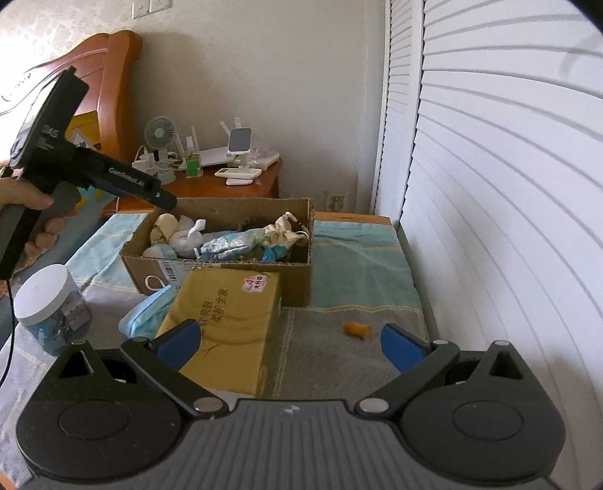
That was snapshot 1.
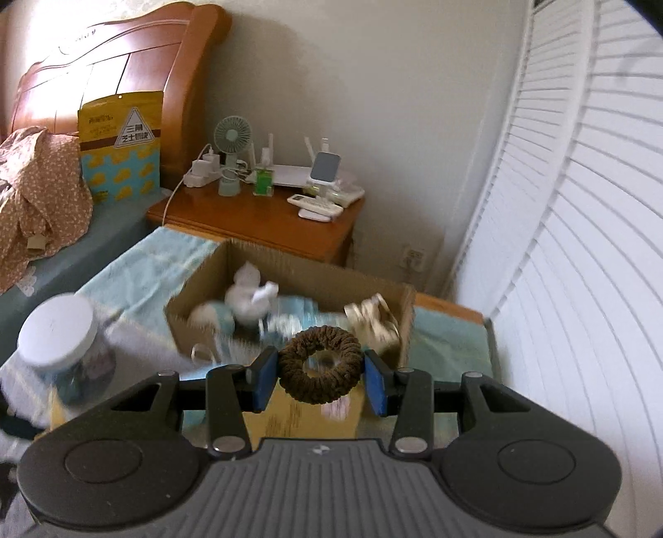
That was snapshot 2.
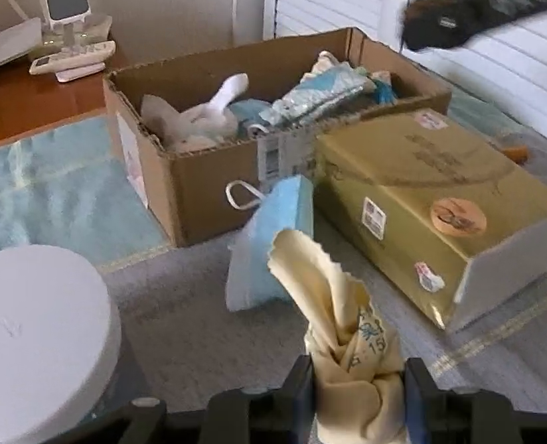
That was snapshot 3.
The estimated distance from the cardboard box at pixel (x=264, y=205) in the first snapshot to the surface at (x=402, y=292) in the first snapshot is twenty-two centimetres.
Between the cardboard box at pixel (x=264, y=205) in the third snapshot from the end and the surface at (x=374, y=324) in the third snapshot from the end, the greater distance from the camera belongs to the cardboard box at pixel (x=264, y=205) in the third snapshot from the end.
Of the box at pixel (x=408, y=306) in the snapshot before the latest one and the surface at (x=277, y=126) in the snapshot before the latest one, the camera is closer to the box at pixel (x=408, y=306) in the snapshot before the latest one.
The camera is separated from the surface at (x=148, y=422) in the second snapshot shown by six centimetres.
